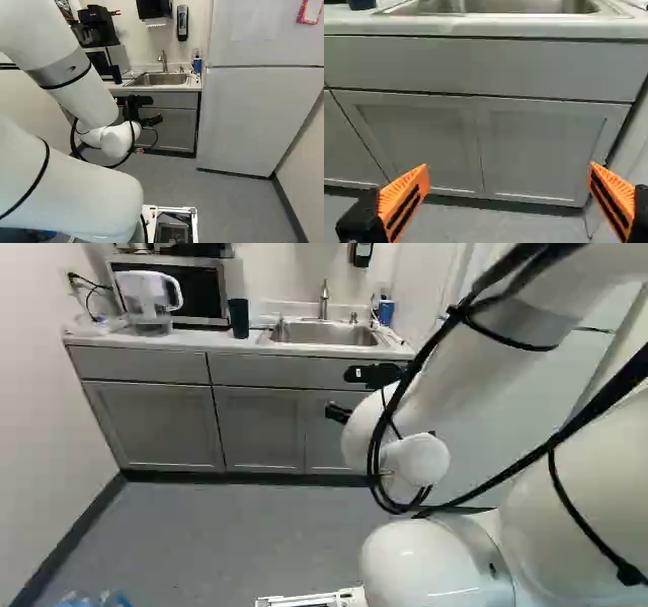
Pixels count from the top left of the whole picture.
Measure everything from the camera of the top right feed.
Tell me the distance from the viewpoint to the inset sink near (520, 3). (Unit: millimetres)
841 mm
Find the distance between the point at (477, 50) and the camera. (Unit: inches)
20.5 in
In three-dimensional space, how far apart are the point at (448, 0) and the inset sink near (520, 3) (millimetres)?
293 mm
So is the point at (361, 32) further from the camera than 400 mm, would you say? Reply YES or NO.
YES
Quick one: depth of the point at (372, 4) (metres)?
0.614 m
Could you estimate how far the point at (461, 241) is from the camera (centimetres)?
88.1 cm
